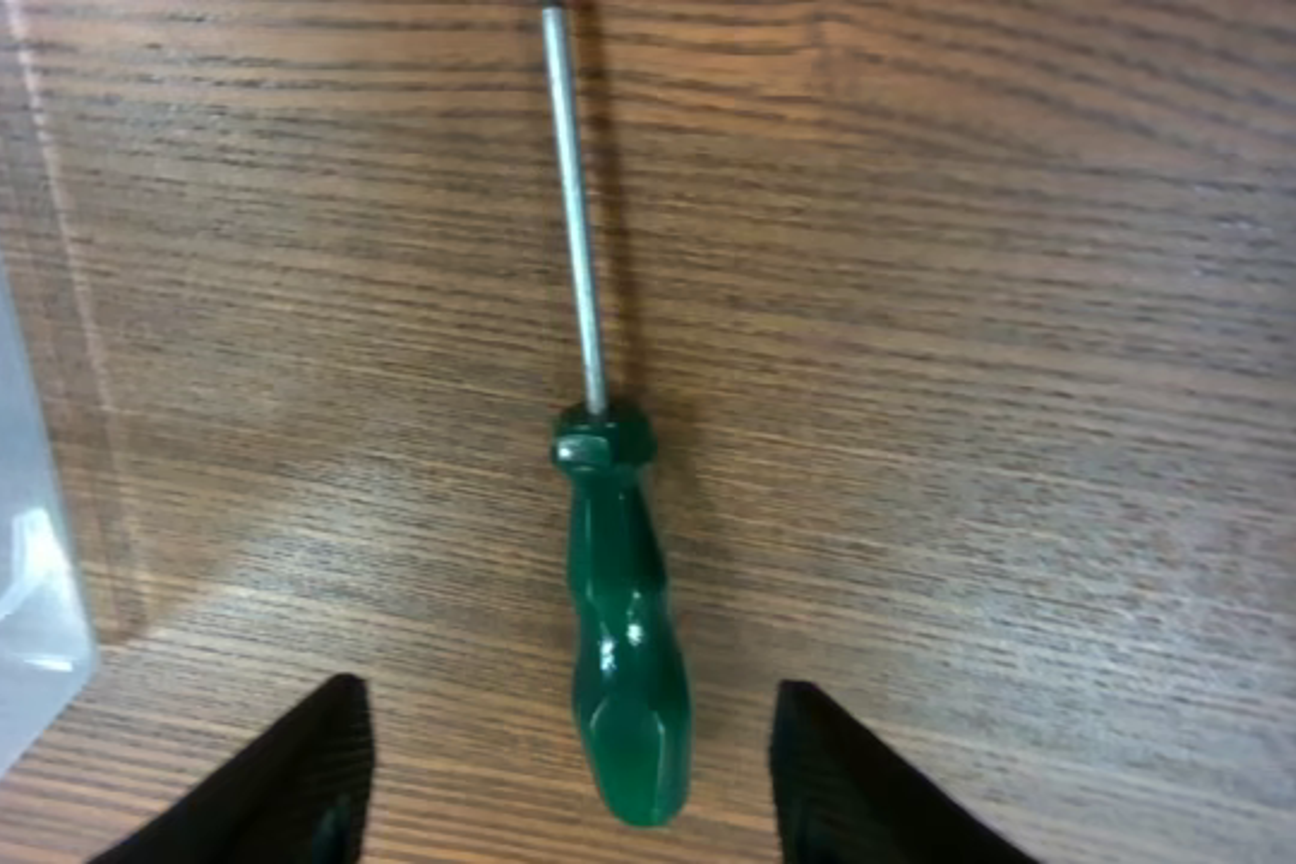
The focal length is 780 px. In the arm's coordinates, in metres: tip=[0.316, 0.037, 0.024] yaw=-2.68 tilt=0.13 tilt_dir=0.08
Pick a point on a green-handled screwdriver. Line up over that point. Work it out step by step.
Green-handled screwdriver: at (632, 699)
Spot straight below the gripper: (592, 601)
Offset right in the picture: about 0.006 m
Offset up in the picture: about -0.017 m
Picture right, in the arm's axes = (cos(yaw), sin(yaw)) = (cos(-2.68), sin(-2.68)) = (-0.895, -0.445)
Picture up, in the arm's axes = (-sin(yaw), cos(yaw)) = (0.445, -0.895)
Move = offset right * picture right + offset up * picture up = 0.006 * (-0.895, -0.445) + (-0.017) * (0.445, -0.895) = (-0.013, 0.013) m
Target = tip + move = (0.316, 0.037) + (-0.013, 0.013) = (0.303, 0.050) m
Length of the move = sqrt((-0.013)^2 + 0.013^2) = 0.018 m
Already lined up (within 0.02 m)? 0.018 < 0.02, so yes
